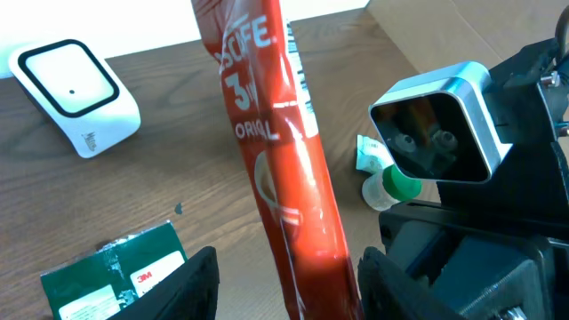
how wide would u say the white scanner is
Answer:
9.0 cm
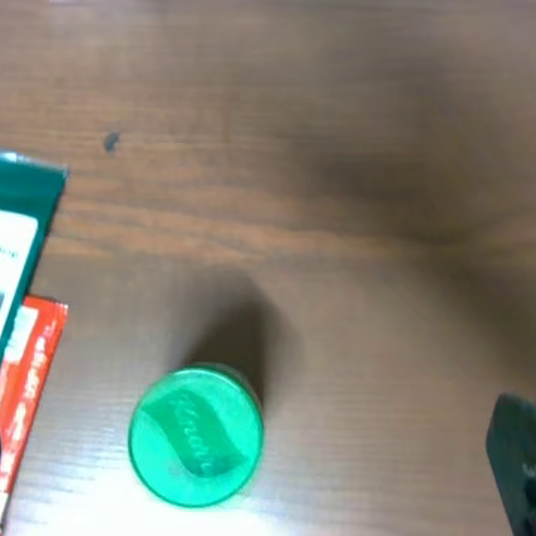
how wide would u say the green lid is
Answer:
6.2 cm
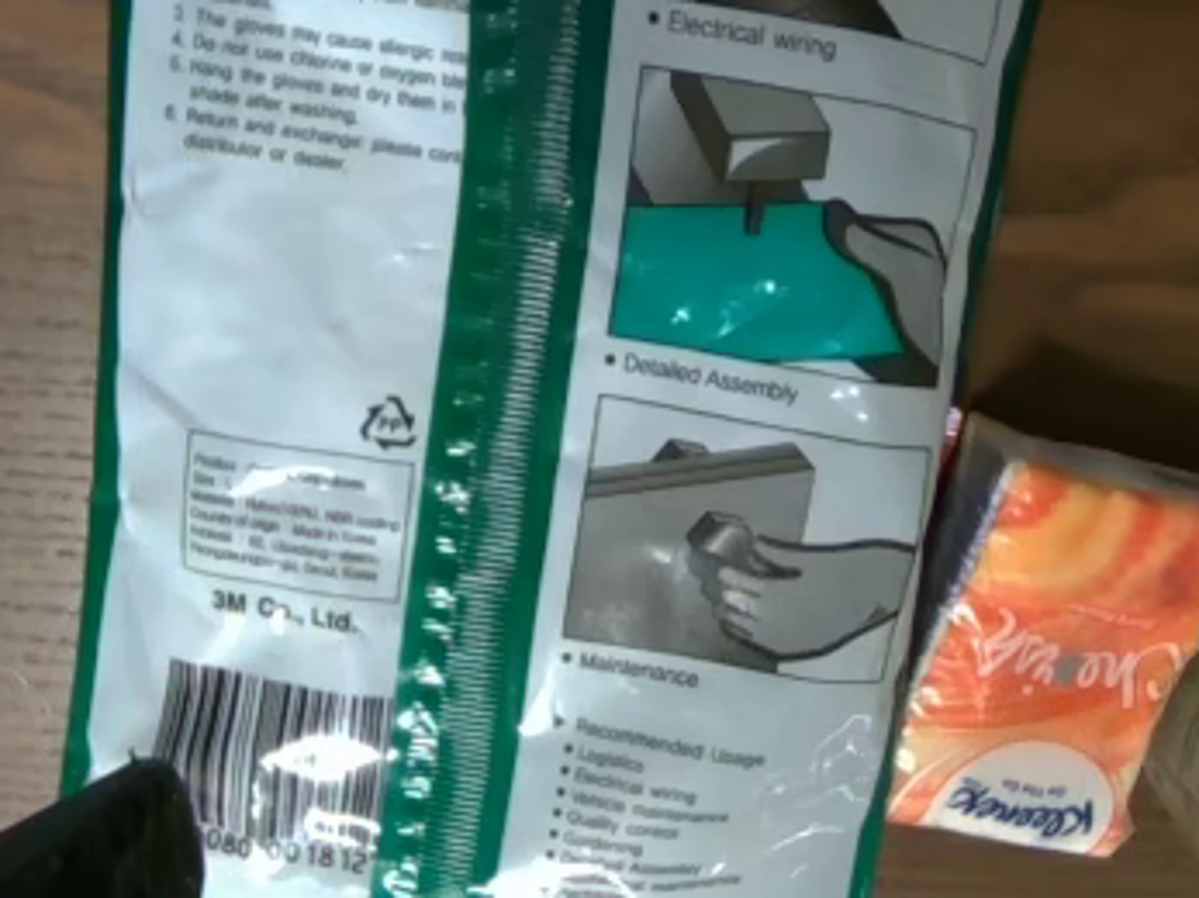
how wide would u say the barcode at [274, 744] is
Answer:
3.6 cm
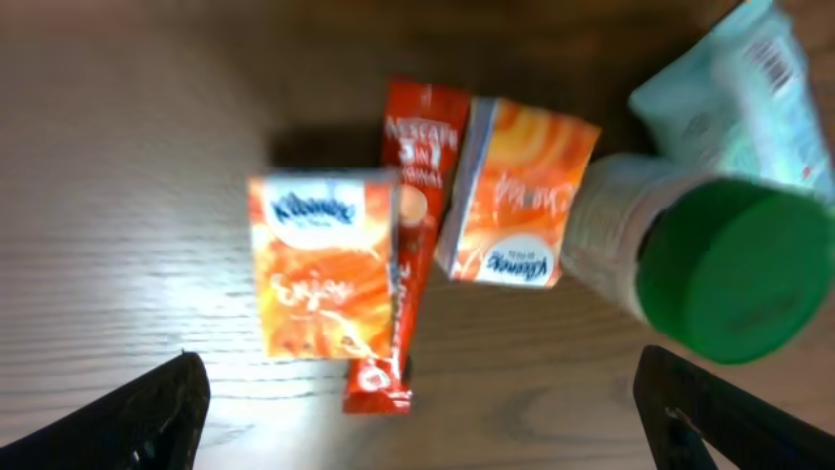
how wide would u say the package at [322, 214] is
Answer:
4.8 cm
